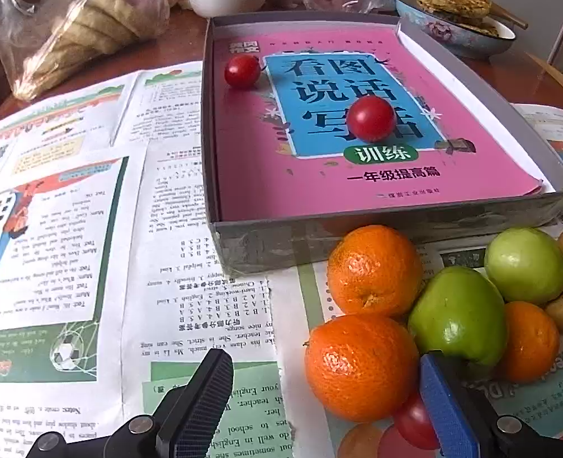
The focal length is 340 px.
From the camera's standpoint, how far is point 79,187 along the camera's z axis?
213 mm

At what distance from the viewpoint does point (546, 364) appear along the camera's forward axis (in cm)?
11.0

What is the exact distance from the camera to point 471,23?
1.190 feet

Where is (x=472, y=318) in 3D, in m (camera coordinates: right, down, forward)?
(0.069, 0.032, 0.108)

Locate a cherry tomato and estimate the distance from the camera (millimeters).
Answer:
(415, 423), 104 millimeters

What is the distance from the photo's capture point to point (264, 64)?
0.300 m

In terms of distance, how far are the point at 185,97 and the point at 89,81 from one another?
15.5 cm

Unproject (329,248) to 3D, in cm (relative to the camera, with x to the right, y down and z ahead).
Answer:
(2.3, 0.9, 16.3)

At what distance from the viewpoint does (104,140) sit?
248mm

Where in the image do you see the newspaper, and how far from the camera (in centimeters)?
(57, 274), 17.1 centimeters

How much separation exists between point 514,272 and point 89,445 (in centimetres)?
18.4

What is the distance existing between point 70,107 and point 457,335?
1.229 feet

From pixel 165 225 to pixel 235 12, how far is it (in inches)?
13.35

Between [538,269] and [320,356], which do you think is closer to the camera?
[320,356]

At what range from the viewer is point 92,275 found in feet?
0.557

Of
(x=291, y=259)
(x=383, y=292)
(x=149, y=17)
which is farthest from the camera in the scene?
(x=149, y=17)

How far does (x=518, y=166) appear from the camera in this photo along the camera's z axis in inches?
8.39

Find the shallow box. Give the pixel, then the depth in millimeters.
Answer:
[373, 216], 145 millimeters

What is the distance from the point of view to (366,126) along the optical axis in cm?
20.6

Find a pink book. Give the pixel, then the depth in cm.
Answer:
(448, 184), 19.6 cm

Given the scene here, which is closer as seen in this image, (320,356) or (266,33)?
(320,356)
